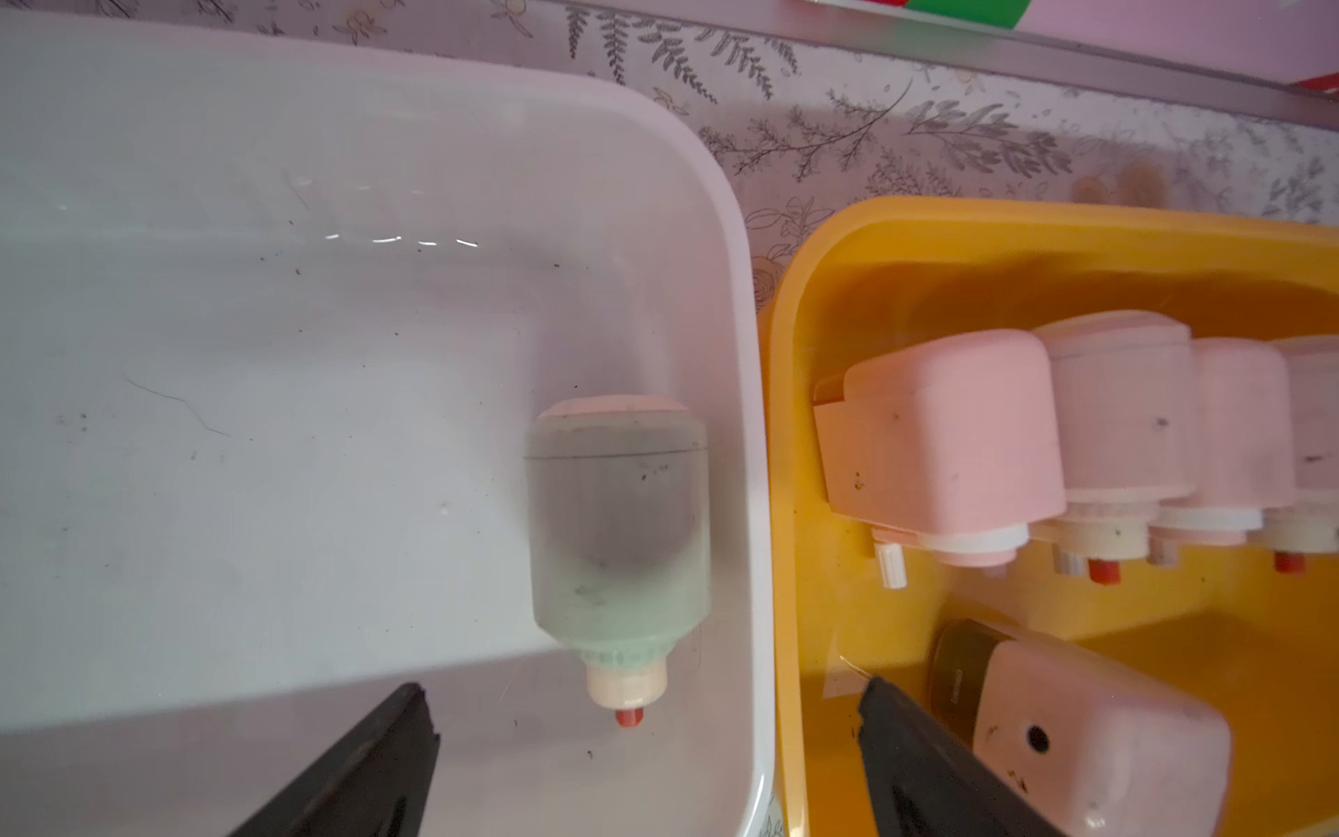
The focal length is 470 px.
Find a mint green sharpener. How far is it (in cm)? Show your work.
Position in the image: (619, 537)
Opposite edges: (530, 564), (710, 557)
Span in pixels = sqrt((710 - 530)^2 + (564 - 557)^2) = 180 px
True span: about 4.9 cm
Depth = focal length * true span / span in pixels = 470 * 4.9 / 180 = 12.8 cm
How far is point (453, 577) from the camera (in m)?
0.192
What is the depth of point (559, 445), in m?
0.119
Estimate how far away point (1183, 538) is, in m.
0.186
